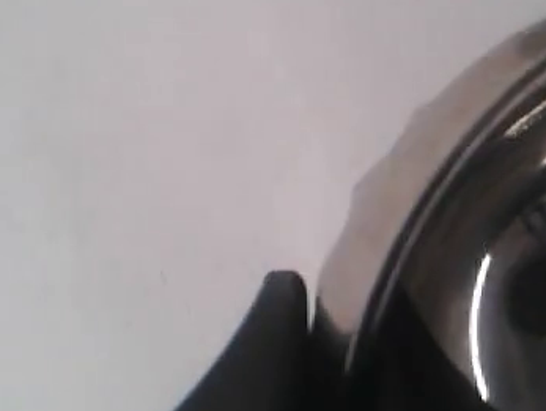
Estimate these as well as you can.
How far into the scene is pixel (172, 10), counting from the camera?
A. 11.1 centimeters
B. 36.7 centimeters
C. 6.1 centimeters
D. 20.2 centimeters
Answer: D. 20.2 centimeters
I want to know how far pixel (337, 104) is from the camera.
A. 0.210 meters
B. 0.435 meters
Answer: A. 0.210 meters
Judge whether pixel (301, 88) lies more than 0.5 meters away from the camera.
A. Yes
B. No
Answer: B. No
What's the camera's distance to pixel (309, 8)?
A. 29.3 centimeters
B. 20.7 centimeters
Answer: B. 20.7 centimeters
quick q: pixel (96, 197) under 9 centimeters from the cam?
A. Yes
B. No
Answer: B. No
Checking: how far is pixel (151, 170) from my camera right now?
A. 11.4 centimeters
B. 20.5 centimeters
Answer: B. 20.5 centimeters
